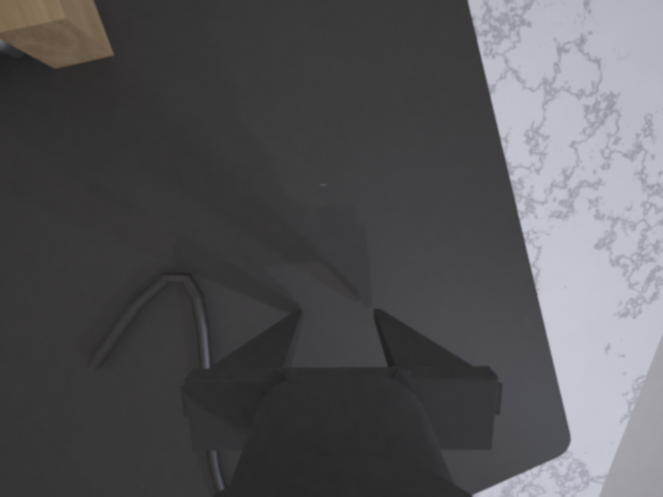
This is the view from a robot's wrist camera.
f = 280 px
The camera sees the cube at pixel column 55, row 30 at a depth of 10 cm.
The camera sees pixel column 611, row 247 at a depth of 16 cm.
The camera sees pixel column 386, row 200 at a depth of 14 cm.
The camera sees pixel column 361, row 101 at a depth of 13 cm.
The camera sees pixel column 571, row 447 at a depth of 18 cm.
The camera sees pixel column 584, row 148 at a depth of 15 cm.
